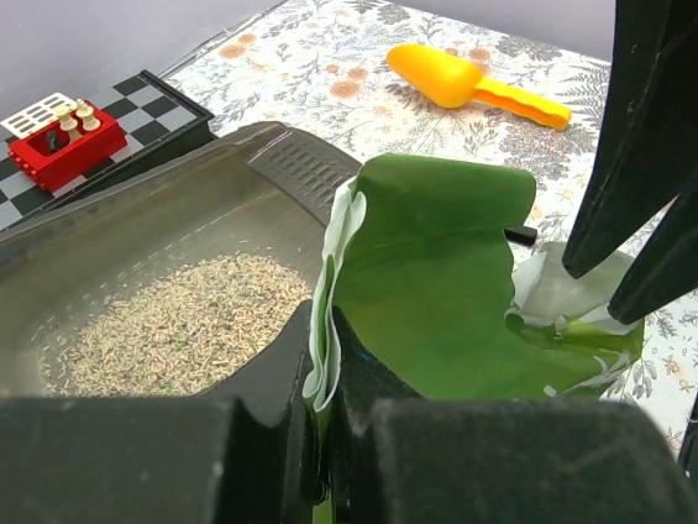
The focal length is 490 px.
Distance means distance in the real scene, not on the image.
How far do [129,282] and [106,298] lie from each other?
0.024 meters

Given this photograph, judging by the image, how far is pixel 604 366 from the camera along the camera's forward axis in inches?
7.91

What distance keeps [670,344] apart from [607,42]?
485 mm

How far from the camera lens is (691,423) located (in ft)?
1.221

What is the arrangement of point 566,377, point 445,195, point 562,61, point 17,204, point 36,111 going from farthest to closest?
point 562,61, point 36,111, point 17,204, point 566,377, point 445,195

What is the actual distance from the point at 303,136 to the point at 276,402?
1.341ft

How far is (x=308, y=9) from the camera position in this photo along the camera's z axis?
0.790m

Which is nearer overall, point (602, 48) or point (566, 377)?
point (566, 377)

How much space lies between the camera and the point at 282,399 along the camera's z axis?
0.077 metres

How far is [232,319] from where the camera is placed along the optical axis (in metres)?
0.402

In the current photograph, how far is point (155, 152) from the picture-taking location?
1.729ft

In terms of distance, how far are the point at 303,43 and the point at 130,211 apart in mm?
431

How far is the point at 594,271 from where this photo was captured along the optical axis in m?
0.189

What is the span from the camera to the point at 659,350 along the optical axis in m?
0.407

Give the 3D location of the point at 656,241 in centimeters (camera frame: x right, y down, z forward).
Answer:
(9.1, -0.6, 14.6)

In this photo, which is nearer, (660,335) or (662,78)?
(662,78)

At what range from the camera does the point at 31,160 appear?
47.0cm

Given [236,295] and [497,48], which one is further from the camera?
[497,48]

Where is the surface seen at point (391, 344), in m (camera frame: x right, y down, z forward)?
(0.014, 0.027, 0.160)

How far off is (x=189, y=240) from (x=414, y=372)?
1.221ft

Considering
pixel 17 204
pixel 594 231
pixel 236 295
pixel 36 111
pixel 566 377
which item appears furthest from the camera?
pixel 36 111

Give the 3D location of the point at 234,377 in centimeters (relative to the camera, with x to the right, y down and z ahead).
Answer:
(-2.1, 2.1, 8.9)

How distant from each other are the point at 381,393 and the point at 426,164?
0.061 meters
